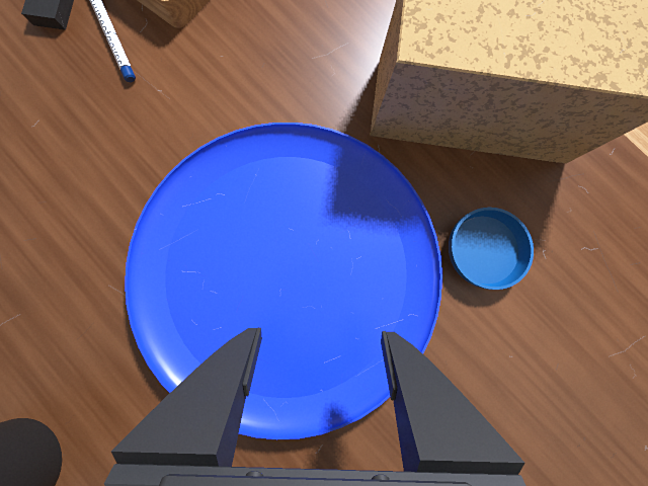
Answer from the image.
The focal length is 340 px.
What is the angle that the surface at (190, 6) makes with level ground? 90°.
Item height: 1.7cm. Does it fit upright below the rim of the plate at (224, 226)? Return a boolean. False
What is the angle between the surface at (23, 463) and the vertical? 7°.
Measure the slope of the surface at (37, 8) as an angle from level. 0°.
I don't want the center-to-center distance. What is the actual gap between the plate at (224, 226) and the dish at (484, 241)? 0.8cm.
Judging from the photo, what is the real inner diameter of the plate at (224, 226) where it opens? 18.3cm.
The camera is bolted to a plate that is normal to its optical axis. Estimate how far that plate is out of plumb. 81°.
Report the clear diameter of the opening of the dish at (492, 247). 4.7cm.
